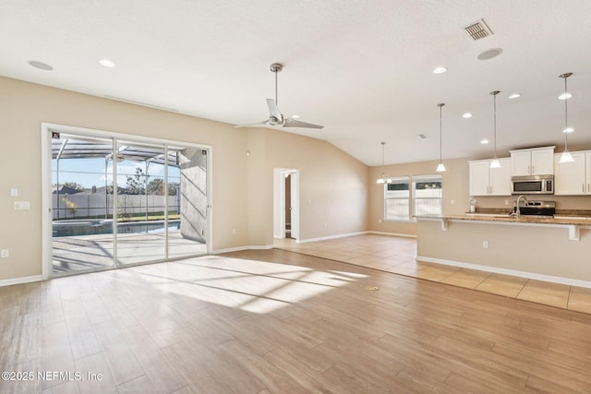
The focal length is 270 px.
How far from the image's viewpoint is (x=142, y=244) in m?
6.21

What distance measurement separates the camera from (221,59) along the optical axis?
3424mm

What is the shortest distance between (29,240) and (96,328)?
266 cm

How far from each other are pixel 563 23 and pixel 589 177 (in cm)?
509

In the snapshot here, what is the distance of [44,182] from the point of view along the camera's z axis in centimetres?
431

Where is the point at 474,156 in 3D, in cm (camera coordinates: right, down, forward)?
(514, -117, 775)

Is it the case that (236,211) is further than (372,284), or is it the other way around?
(236,211)

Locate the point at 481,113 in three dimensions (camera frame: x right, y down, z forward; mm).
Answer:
(3820, -1706, 5523)

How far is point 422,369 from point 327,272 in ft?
8.93

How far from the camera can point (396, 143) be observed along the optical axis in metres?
7.89

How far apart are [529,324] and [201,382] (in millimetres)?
3207

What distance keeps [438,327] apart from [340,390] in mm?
1456

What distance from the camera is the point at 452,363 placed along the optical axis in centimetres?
213

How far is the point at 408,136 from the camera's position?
722cm

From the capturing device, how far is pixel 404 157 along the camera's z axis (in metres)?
8.85

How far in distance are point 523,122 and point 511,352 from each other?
17.7ft

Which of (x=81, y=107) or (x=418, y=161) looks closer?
(x=81, y=107)

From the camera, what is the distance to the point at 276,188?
31.0ft

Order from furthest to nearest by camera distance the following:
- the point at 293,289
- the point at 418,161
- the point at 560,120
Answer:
the point at 418,161 > the point at 560,120 > the point at 293,289

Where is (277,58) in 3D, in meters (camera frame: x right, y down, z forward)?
(-0.23, -1.75, 3.39)

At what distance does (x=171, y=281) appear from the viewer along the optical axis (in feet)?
13.8

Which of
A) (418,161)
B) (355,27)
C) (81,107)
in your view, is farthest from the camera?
(418,161)
